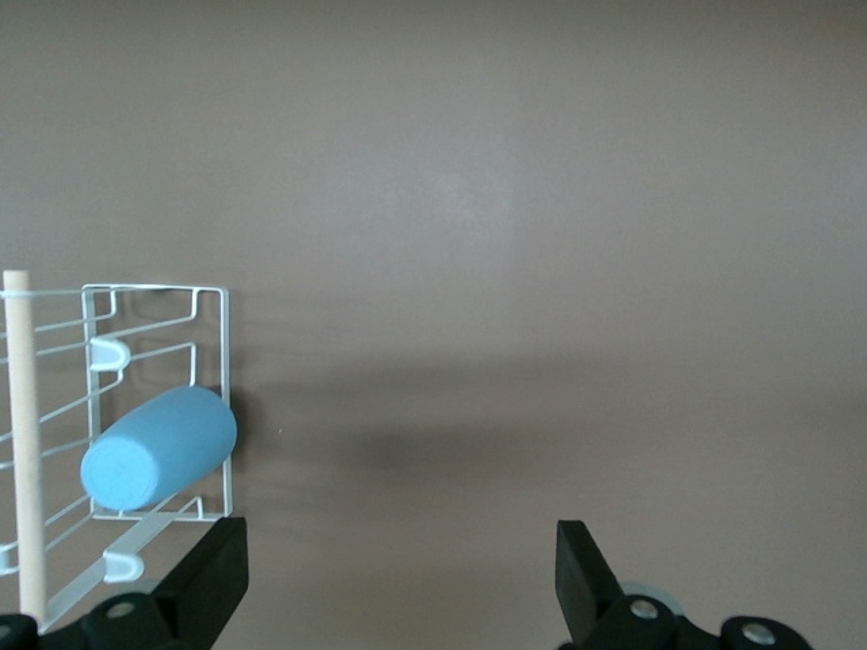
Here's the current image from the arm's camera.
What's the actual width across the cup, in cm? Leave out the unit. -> 7.0
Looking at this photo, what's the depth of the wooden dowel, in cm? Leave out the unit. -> 33.3
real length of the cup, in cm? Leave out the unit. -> 13.5
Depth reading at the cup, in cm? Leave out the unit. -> 36.1
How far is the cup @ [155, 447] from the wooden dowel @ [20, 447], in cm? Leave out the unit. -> 7.7
